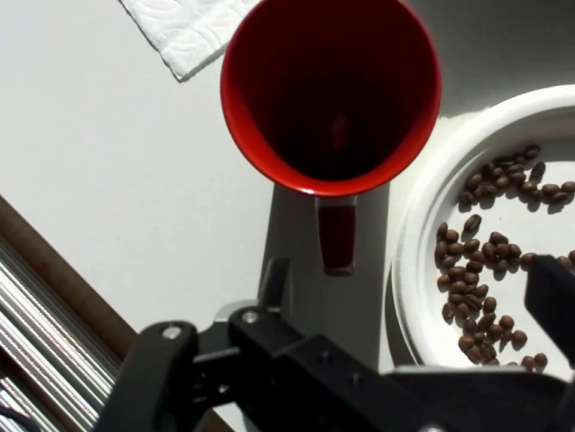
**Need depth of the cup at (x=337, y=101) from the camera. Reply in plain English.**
Depth: 10 inches.

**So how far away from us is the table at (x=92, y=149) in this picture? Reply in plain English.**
Its depth is about 12 inches.

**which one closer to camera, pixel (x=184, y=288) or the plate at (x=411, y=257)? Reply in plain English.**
The plate at (x=411, y=257) sits closer.

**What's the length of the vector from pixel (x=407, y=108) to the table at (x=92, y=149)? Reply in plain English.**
8 inches or so.

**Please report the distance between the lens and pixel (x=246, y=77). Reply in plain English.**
Around 8 inches.

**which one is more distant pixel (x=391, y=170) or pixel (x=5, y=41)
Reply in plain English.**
That would be pixel (x=5, y=41).

